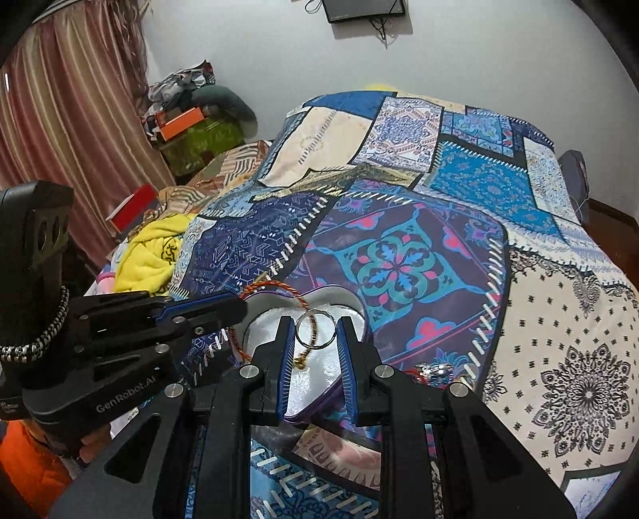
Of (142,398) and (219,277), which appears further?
(219,277)

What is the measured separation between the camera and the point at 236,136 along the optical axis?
1.545m

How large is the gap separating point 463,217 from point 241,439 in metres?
0.270

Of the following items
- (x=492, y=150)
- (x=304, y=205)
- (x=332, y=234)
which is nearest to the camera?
(x=332, y=234)

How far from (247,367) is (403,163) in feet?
1.586

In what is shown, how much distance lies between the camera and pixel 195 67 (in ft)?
3.611

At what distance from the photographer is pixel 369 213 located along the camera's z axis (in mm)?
255

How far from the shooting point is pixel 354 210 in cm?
26.4

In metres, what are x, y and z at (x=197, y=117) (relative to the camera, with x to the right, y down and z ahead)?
(-0.697, -0.896, 1.193)

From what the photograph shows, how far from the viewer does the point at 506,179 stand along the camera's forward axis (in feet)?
1.198

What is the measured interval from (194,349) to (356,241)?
0.192m

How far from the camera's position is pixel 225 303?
0.145 m

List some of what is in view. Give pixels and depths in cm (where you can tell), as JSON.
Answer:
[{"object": "thin round silver ring", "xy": [315, 329]}, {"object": "small shiny silver trinket", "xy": [433, 370], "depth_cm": 15.5}]

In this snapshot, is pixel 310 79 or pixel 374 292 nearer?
pixel 374 292

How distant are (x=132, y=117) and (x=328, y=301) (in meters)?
1.988

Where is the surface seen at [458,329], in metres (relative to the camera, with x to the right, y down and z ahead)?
(0.115, 0.052, 0.164)

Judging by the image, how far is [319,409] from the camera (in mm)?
139

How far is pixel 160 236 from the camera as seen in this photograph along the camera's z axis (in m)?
0.462
